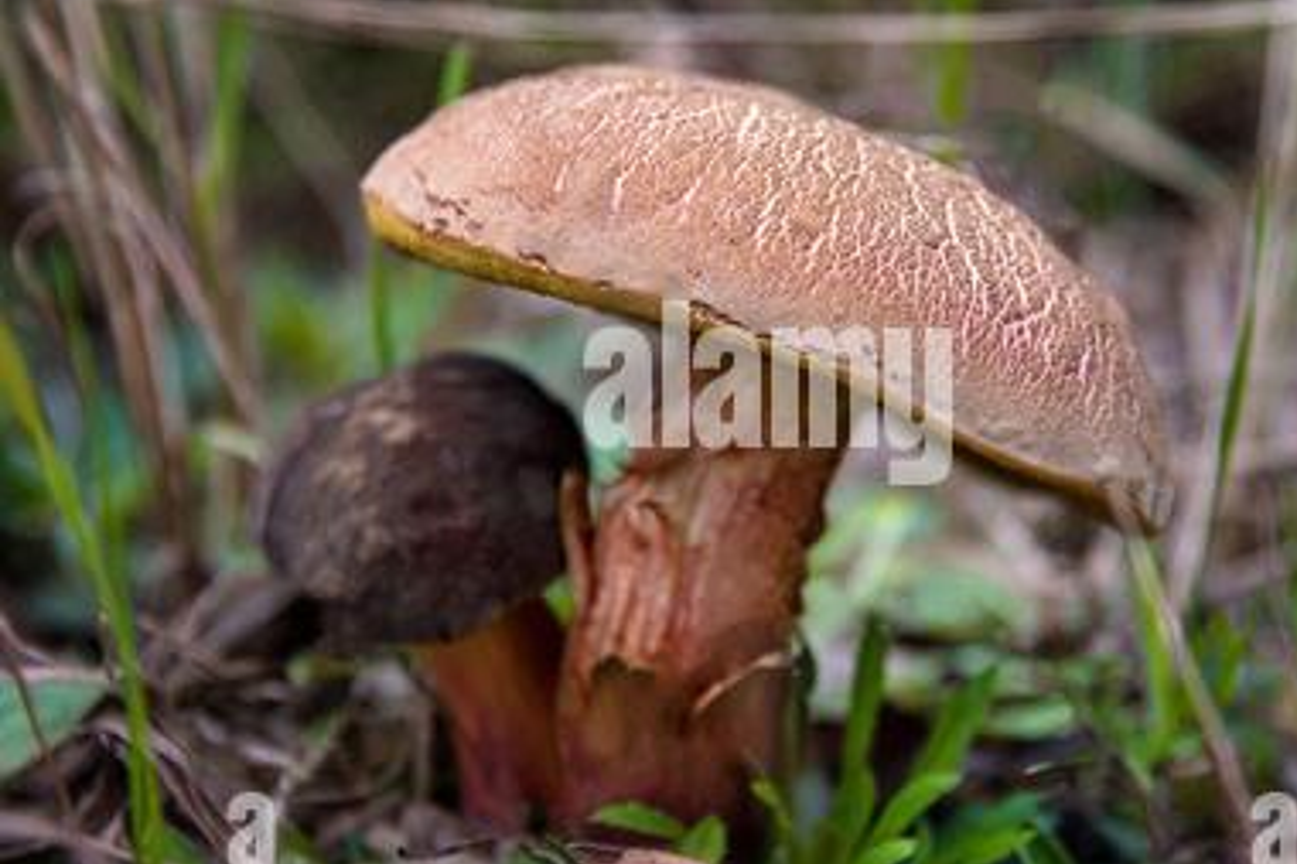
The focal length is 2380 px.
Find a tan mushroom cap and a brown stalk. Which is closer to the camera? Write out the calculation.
Tan mushroom cap: at (786, 251), depth ≈ 18.7 cm
Brown stalk: at (687, 626), depth ≈ 22.2 cm
Depths: 18.7 < 22.2
Answer: tan mushroom cap
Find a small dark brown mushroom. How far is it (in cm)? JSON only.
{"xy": [442, 551], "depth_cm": 21.7}
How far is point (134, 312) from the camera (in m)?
0.261
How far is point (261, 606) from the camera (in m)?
0.246
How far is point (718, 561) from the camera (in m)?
0.220
